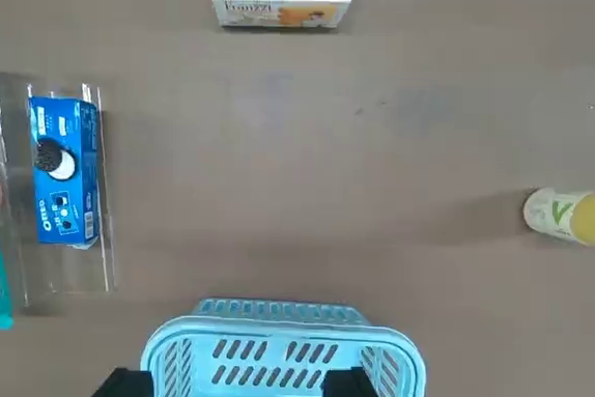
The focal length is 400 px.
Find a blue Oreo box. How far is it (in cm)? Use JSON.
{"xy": [63, 123], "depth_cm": 47.4}
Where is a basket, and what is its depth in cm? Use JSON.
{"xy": [238, 367], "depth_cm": 63.9}
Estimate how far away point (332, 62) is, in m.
0.54
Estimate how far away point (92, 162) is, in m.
0.52
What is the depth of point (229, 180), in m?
0.57
